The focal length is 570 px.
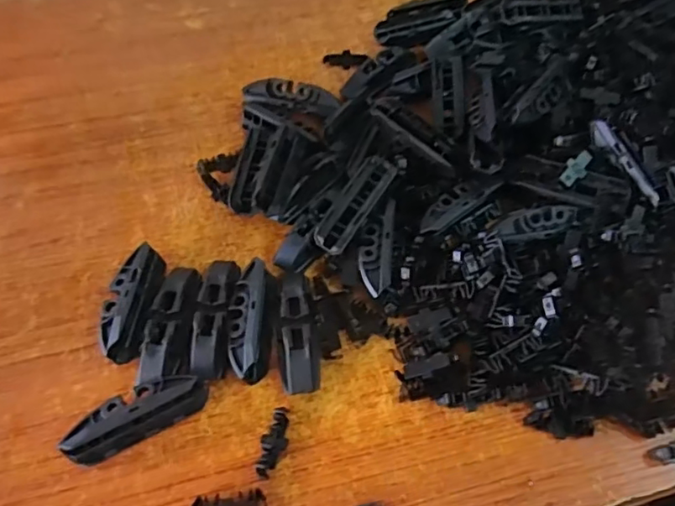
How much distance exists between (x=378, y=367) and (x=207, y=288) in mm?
106

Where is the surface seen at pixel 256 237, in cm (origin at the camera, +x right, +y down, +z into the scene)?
(-5.2, -1.0, 36.7)

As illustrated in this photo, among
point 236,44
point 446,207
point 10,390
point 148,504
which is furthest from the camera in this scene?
point 236,44

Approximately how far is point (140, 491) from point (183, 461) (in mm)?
23

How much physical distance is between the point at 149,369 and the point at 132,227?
109 mm

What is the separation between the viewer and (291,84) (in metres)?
0.42

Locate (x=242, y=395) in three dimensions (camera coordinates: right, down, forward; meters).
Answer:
(-0.051, 0.077, 0.310)

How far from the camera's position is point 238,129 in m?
0.42

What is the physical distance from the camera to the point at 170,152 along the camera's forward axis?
405mm

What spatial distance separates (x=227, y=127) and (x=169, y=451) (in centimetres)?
23.1

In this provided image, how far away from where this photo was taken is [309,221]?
0.35 meters

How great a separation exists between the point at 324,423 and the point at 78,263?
181mm

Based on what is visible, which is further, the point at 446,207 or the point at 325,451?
the point at 446,207

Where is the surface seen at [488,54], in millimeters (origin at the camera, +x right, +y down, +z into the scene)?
(108, -141, 401)

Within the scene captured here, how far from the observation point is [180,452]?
293 mm

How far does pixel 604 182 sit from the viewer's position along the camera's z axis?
1.152 ft

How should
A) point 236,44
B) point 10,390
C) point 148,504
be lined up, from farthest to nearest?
1. point 236,44
2. point 10,390
3. point 148,504

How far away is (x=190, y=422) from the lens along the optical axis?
300 mm

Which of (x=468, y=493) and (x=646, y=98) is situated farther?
(x=646, y=98)

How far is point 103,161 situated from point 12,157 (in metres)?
0.06

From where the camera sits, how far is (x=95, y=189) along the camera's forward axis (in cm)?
38.5

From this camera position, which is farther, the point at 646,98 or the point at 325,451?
the point at 646,98

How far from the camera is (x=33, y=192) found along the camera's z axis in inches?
15.09
